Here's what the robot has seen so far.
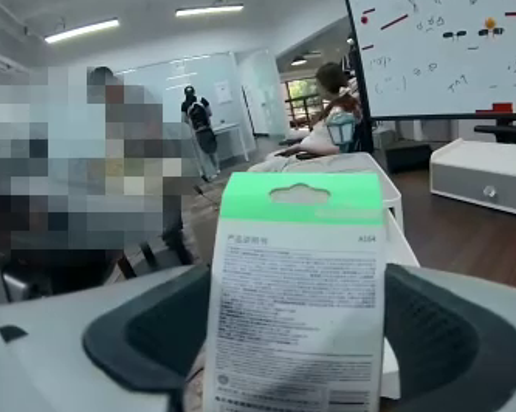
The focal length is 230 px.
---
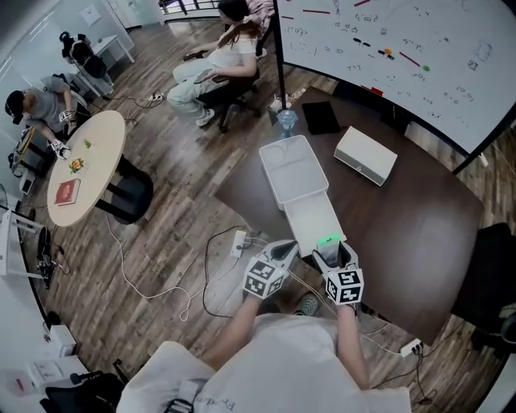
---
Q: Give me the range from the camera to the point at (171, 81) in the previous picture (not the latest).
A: Approximately 4.311 metres
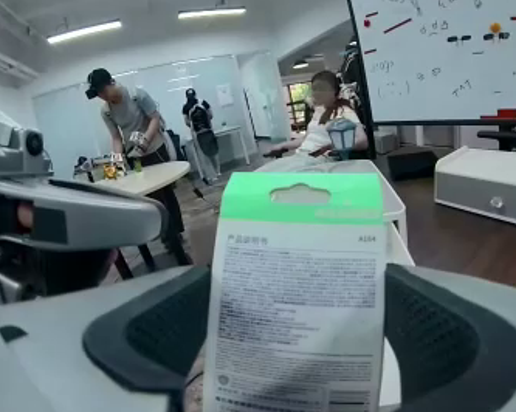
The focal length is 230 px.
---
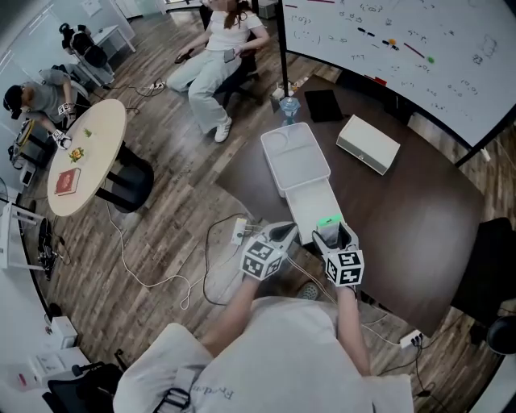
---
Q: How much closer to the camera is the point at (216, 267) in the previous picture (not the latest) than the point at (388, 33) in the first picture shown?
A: 0.541 metres
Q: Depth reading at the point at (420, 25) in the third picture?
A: Approximately 0.513 metres
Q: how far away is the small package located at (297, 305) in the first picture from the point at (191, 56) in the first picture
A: Approximately 5.498 metres
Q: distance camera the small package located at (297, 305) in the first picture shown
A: Approximately 0.087 metres
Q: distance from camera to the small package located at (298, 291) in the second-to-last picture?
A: Approximately 0.088 metres
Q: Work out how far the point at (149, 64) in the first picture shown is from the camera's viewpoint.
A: Approximately 4.086 metres
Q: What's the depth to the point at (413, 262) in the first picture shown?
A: Approximately 0.203 metres
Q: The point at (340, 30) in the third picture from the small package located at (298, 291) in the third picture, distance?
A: Approximately 4.597 metres
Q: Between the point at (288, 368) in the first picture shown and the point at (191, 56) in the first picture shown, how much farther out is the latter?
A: Approximately 4.221 metres
